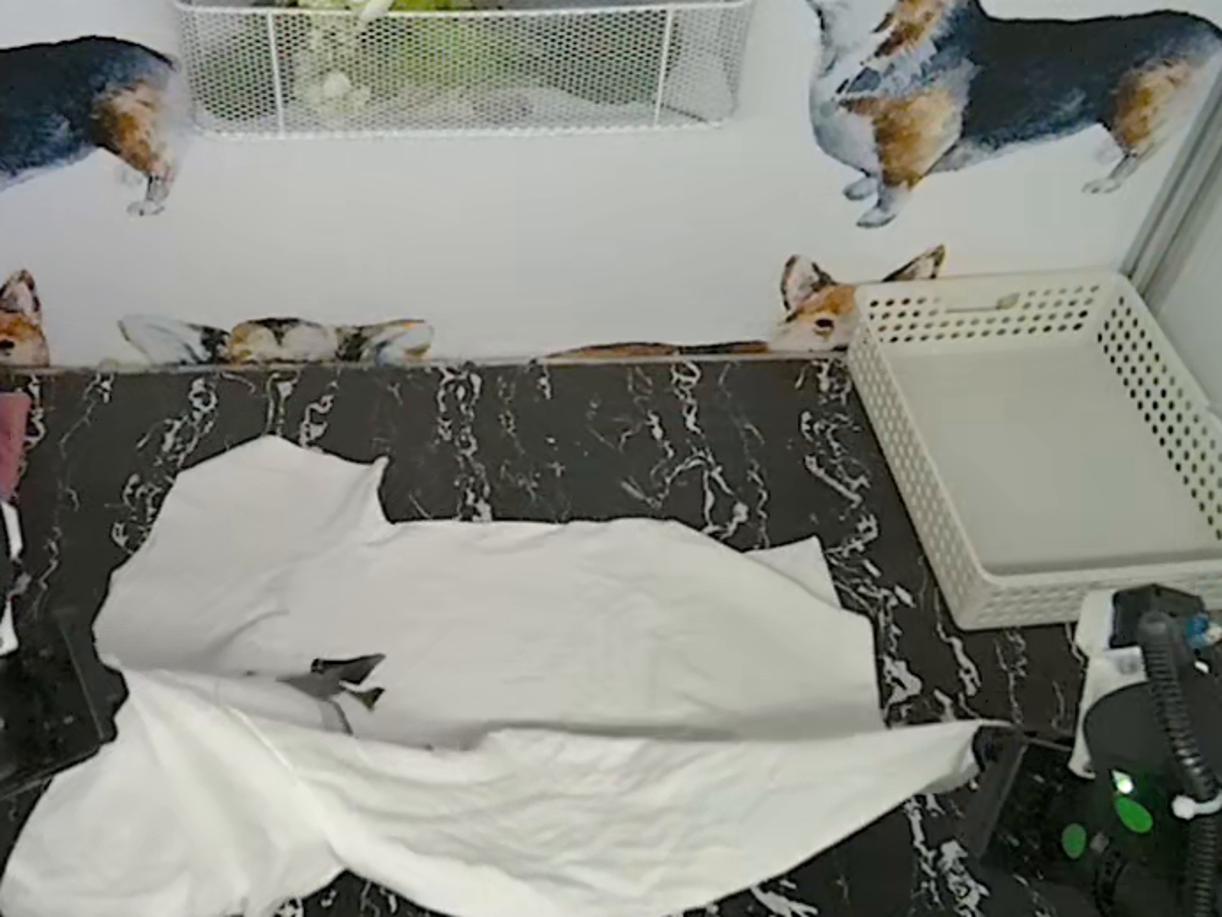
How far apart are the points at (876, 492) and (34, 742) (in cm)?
79.8
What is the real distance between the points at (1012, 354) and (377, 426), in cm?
59.8
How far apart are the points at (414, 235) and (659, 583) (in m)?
0.378
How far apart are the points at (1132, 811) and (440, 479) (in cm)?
71.5
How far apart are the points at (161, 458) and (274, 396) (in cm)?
11.8
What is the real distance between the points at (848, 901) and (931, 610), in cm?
27.0
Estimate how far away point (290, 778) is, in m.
0.748
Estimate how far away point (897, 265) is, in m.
1.211
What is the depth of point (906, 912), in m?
0.905
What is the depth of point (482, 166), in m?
1.116
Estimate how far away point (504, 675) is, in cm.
104.0
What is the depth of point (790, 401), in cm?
122.1
